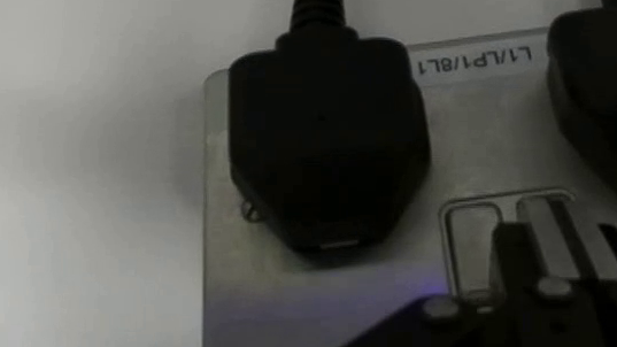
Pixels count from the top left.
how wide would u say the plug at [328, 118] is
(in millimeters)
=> 51mm, roughly.
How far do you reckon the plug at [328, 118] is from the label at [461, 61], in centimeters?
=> Roughly 5.0cm.
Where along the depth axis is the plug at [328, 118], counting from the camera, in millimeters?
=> Depth: 177mm.
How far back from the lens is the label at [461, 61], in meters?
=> 0.211m.
